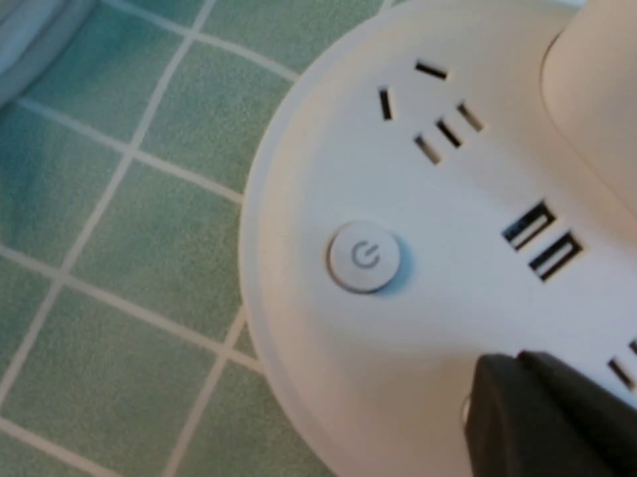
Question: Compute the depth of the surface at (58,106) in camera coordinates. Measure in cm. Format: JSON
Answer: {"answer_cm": 16.1}

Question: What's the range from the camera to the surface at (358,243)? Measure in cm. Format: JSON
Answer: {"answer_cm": 12.8}

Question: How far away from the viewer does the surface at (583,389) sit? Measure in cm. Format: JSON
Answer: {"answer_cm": 10.7}

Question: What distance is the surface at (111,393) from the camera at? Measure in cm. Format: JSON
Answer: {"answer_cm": 14.8}

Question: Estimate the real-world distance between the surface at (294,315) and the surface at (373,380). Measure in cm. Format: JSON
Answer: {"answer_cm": 2.1}

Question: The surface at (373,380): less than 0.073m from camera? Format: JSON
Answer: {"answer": false}

